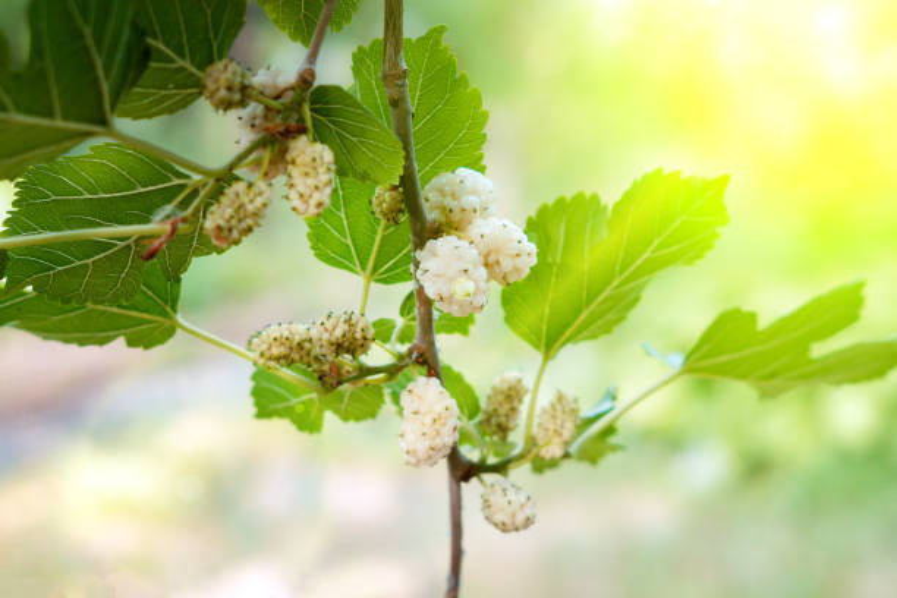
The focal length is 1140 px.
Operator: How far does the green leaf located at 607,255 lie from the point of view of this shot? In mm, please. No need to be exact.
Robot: 247 millimeters
